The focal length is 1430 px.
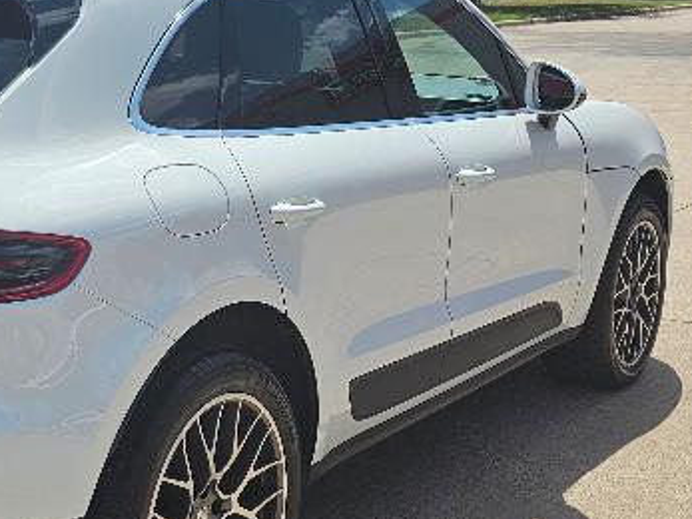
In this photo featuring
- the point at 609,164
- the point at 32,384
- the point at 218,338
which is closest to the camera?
the point at 32,384

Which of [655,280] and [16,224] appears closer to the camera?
[16,224]

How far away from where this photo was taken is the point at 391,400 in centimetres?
402

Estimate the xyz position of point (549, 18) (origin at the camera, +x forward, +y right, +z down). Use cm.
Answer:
(4125, 550, -668)

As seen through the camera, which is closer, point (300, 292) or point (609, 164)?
point (300, 292)

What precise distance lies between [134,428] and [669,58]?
72.8 ft

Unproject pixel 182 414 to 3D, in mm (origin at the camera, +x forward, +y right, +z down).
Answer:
(3055, -349, 331)

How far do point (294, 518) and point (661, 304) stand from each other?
9.38ft

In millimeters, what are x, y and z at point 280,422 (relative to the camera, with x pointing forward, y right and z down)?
(3443, -159, 387)

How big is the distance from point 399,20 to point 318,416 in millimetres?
1282

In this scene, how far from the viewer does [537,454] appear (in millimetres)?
5040

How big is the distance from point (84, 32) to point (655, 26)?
3348cm

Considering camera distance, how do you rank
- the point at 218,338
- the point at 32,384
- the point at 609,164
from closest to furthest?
1. the point at 32,384
2. the point at 218,338
3. the point at 609,164

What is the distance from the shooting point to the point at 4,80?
294cm

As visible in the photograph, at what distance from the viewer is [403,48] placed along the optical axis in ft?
13.9

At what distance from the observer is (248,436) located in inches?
132

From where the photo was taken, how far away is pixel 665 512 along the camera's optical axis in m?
4.59

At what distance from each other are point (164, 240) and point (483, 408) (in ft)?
8.98

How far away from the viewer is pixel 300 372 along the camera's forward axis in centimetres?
361

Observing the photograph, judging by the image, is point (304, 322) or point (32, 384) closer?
point (32, 384)

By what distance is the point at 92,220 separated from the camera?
9.28 ft

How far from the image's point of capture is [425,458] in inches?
195

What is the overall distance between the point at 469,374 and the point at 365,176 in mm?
962
